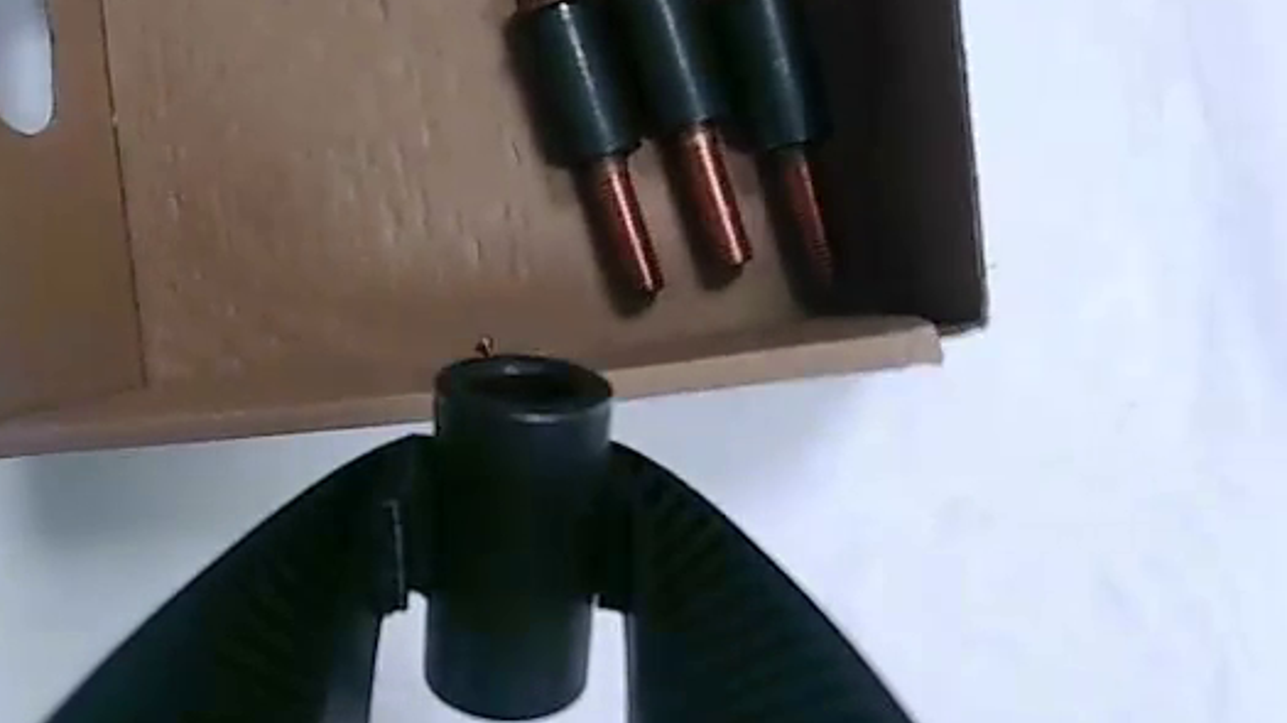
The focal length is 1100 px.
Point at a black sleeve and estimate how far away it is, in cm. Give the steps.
Position in the image: (513, 577)
Edges: (494, 718), (523, 356)
Size in pixels = sqrt((523 - 494)^2 + (718 - 356)^2) = 363 px
Physical size: about 4.4 cm
Depth = focal length * physical size / size in pixels = 1100 * 4.4 / 363 = 13.3 cm
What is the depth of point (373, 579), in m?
0.11
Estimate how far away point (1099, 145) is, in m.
0.23
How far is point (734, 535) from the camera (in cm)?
11.9
